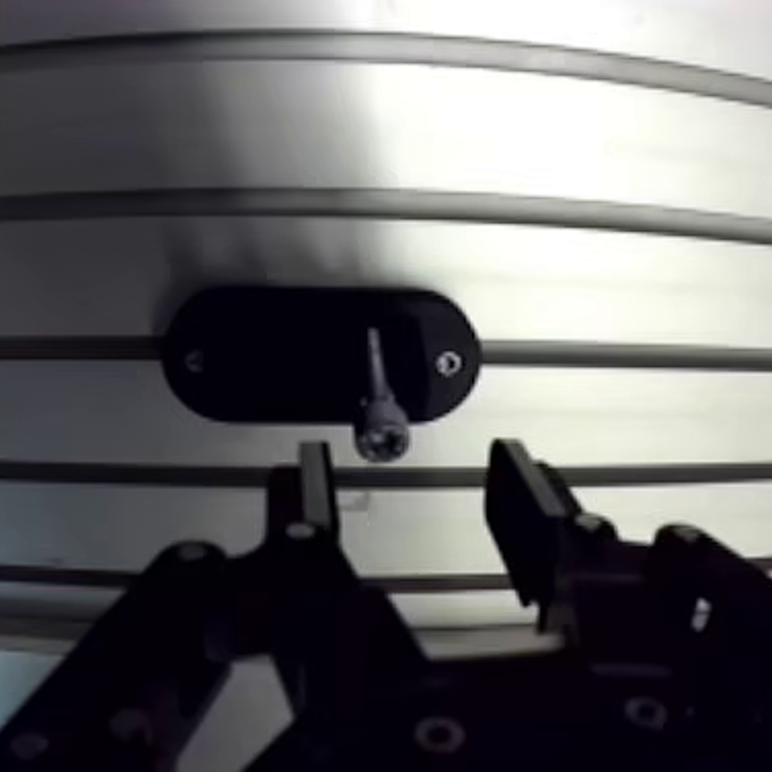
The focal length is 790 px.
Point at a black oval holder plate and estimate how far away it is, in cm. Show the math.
Pixel: (265, 343)
Edges: (161, 352), (481, 360)
Size in the image = sqrt((481 - 161)^2 + (360 - 352)^2) = 320 px
True size ≈ 10.4 cm
Depth = focal length * true size / size in the image = 790 * 10.4 / 320 = 25.7 cm
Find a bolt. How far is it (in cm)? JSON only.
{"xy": [448, 360], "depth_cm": 25.2}
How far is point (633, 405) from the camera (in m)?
0.270
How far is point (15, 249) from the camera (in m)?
0.250
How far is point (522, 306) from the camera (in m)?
0.255
